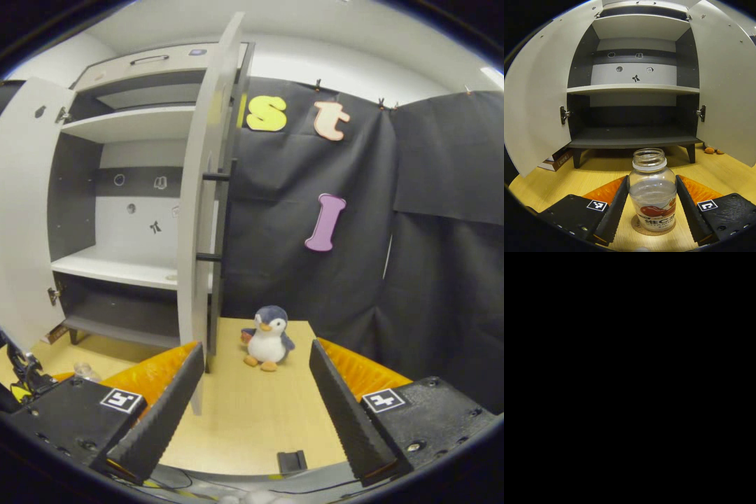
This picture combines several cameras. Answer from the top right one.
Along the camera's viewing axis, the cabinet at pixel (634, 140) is 0.360 m out.
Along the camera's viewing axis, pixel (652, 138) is 0.366 m out.
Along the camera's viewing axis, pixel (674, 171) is 0.336 m out.
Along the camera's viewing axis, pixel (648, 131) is 0.443 m out.
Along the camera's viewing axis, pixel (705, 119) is 0.288 m out.
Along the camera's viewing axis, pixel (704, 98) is 0.289 m out.
